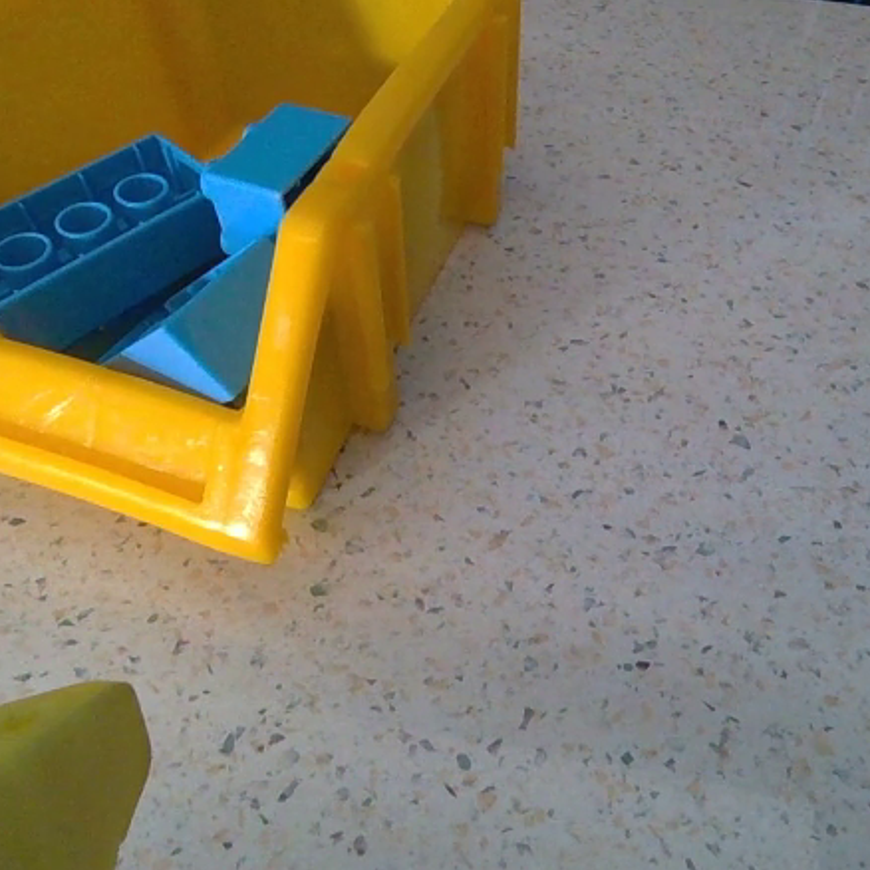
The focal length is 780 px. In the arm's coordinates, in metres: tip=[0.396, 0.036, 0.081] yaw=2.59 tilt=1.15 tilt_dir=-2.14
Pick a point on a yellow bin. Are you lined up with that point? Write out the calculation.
Yellow bin: at (64, 56)
Going straight down, the gripper lands at: (509, 849)
Gap right in the picture ≈ -0.123 m
Gap up in the picture ≈ 0.178 m
Picture right, in the arm's axes = (cos(yaw), sin(yaw)) = (cos(2.59), sin(2.59)) = (-0.852, 0.524)
Picture up, in the arm's axes = (-sin(yaw), cos(yaw)) = (-0.524, -0.852)
Move = gap right · picture right + gap up · picture up = -0.123 · (-0.852, 0.524) + 0.178 · (-0.524, -0.852) = (0.012, -0.216) m
Goal = tip + move = (0.396, 0.036) + (0.012, -0.216) = (0.408, -0.180) m
Length of the move = √(0.012² + (-0.216)²) = 0.216 m
Lined up (within 0.02 m)? 0.216 ≥ 0.02, so no
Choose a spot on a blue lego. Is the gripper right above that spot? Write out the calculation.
Blue lego: at (259, 177)
Going straight down, the gripper lands at: (509, 849)
Gap right in the picture ≈ -0.056 m
Gap up in the picture ≈ 0.114 m
Picture right, in the arm's axes = (cos(yaw), sin(yaw)) = (cos(2.59), sin(2.59)) = (-0.852, 0.524)
Picture up, in the arm's axes = (-sin(yaw), cos(yaw)) = (-0.524, -0.852)
Move = gap right · picture right + gap up · picture up = -0.056 · (-0.852, 0.524) + 0.114 · (-0.524, -0.852) = (-0.012, -0.126) m
Goal = tip + move = (0.396, 0.036) + (-0.012, -0.126) = (0.384, -0.090) m
Length of the move = √((-0.012)² + (-0.126)²) = 0.127 m
Lined up (within 0.02 m)? 0.127 ≥ 0.02, so no
